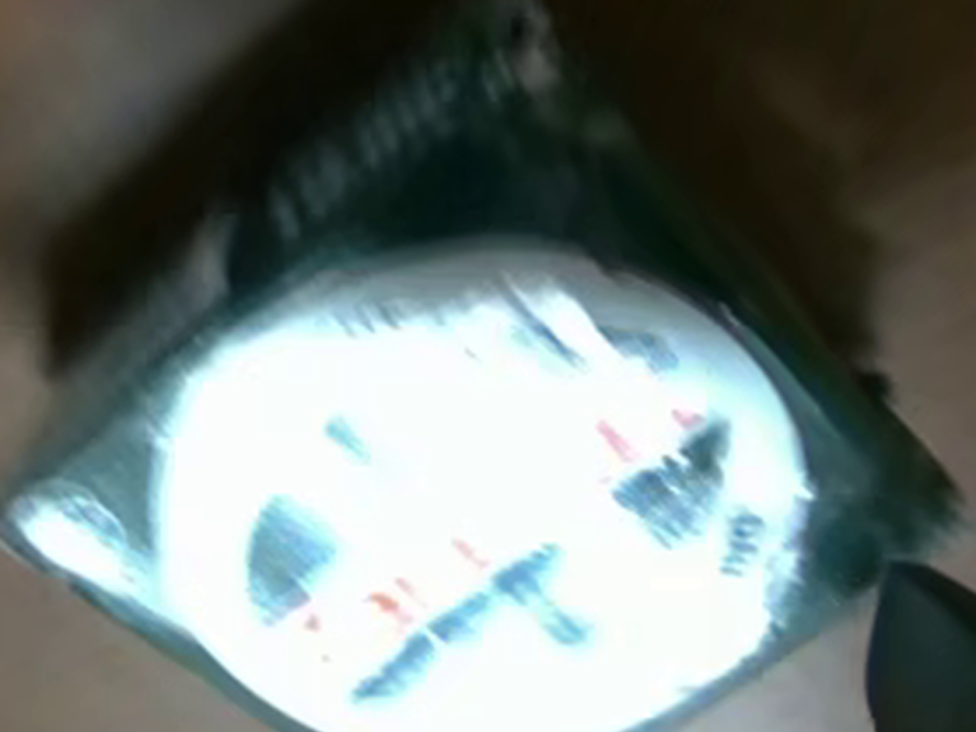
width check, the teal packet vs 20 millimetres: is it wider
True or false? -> True
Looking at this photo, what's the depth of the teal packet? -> 95 millimetres
